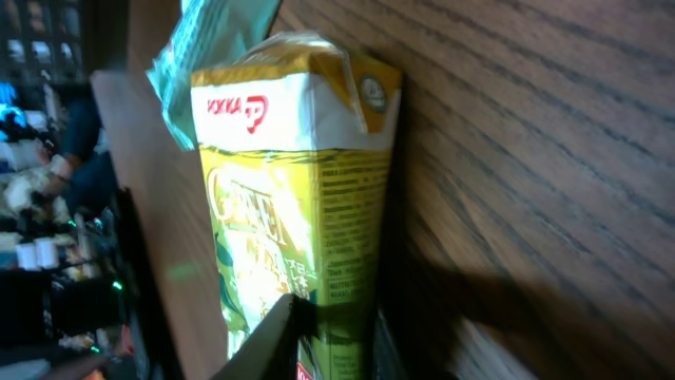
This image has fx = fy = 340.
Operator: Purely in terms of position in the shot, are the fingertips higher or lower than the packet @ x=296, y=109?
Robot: lower
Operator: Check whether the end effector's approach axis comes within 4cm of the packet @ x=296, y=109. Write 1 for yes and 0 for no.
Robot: 0
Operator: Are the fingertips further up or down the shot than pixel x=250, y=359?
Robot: up
